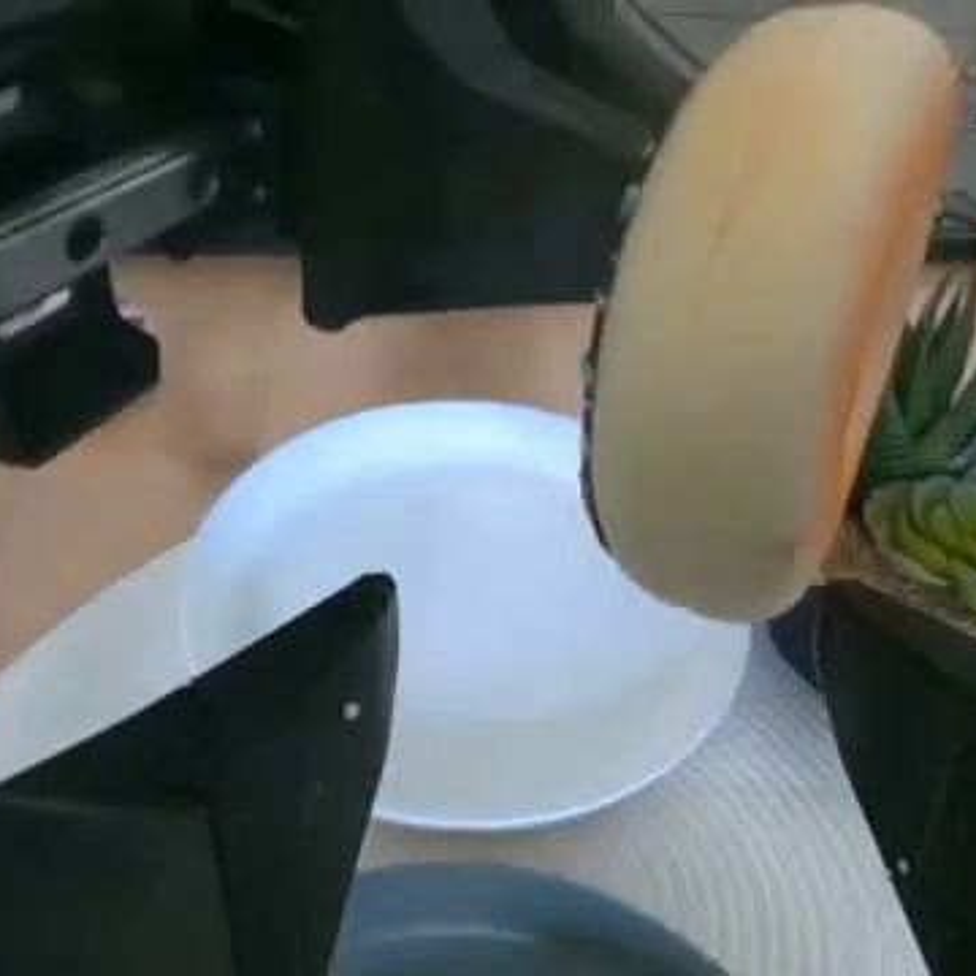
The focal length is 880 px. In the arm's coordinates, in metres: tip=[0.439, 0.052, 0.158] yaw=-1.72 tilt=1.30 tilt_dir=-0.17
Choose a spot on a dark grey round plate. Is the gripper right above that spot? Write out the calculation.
Dark grey round plate: at (445, 920)
Spot straight below the gripper: (615, 635)
Offset right in the picture ≈ -0.022 m
Offset up in the picture ≈ 0.041 m, ignoring height (the point only appears below the landing spot because of the viewpoint)
Picture right, in the arm's axes = (cos(yaw), sin(yaw)) = (cos(-1.72), sin(-1.72)) = (-0.149, -0.989)
Picture up, in the arm's axes = (-sin(yaw), cos(yaw)) = (0.989, -0.149)
Move = offset right × picture right + offset up × picture up = -0.022 × (-0.149, -0.989) + 0.041 × (0.989, -0.149) = (0.044, 0.016) m
New position = tip + move = (0.439, 0.052) + (0.044, 0.016) = (0.483, 0.068) m
Distance to move = √(0.044² + 0.016²) = 0.047 m
Lined up (within 0.02 m)? 0.047 ≥ 0.02, so no
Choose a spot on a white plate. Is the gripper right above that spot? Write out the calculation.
White plate: at (567, 681)
Spot straight below the gripper: (615, 635)
Offset right in the picture ≈ 0.012 m, ignoring height (the point only appears left of the landing spot because of the viewpoint)
Offset up in the picture ≈ 0.126 m, ignoring height (the point only appears below the landing spot because of the viewpoint)
Picture right, in the arm's axes = (cos(yaw), sin(yaw)) = (cos(-1.72), sin(-1.72)) = (-0.149, -0.989)
Picture up, in the arm's axes = (-sin(yaw), cos(yaw)) = (0.989, -0.149)
Move = offset right × picture right + offset up × picture up = 0.012 × (-0.149, -0.989) + 0.126 × (0.989, -0.149) = (0.123, -0.031) m
New position = tip + move = (0.439, 0.052) + (0.123, -0.031) = (0.562, 0.021) m
Distance to move = √(0.123² + (-0.031)²) = 0.127 m
Lined up (within 0.02 m)? 0.127 ≥ 0.02, so no
